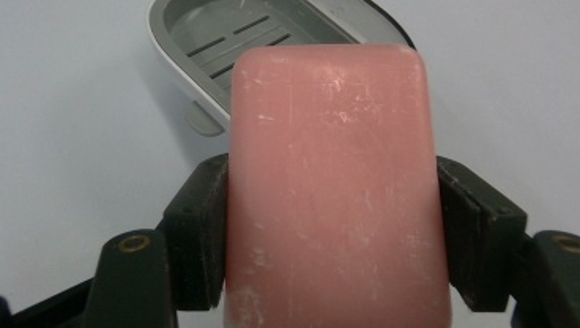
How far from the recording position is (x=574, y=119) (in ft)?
0.65

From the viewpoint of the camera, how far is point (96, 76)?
20.6cm

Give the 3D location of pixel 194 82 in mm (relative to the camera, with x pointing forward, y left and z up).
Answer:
(142, 39, 34)

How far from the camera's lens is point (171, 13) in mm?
167

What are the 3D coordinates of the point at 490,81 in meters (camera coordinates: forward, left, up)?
(0.207, -0.125, 0.051)

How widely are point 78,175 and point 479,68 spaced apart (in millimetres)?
242

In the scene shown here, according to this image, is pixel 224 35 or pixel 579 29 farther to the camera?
pixel 579 29

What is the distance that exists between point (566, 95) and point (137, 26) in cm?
27.2

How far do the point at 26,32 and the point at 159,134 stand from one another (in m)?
0.12

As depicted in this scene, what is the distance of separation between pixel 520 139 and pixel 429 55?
7.3 centimetres

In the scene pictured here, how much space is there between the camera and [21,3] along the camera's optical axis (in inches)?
8.81

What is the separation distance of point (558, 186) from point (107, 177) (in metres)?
0.25

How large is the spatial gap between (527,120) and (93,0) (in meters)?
0.28

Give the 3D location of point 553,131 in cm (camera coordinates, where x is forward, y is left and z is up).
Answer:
(19.6, -15.6, 1.9)

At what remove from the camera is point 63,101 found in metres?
0.20

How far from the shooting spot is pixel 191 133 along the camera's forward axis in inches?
7.58

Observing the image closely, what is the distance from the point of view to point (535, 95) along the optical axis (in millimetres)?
204

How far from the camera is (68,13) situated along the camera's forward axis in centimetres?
22.2

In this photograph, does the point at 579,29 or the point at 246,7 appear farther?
the point at 579,29

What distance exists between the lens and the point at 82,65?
0.21 meters
